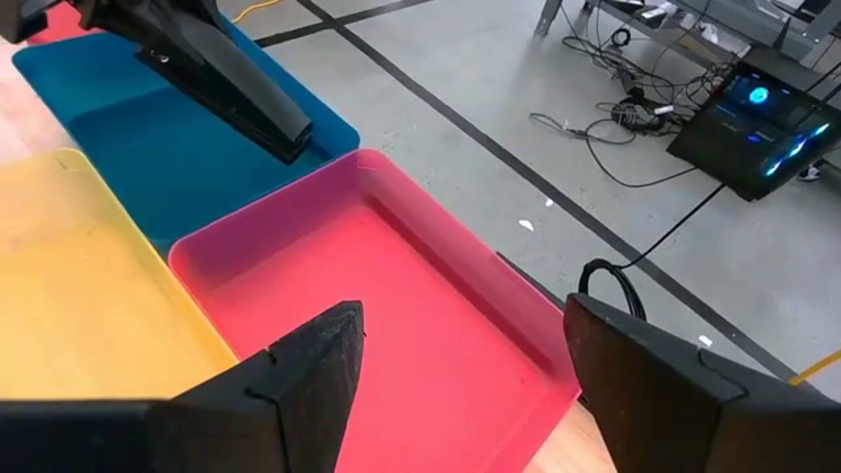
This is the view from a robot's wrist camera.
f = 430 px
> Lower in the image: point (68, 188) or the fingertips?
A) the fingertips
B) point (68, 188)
A
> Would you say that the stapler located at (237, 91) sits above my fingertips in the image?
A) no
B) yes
B
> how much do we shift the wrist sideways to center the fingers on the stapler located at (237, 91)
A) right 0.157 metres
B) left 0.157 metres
B
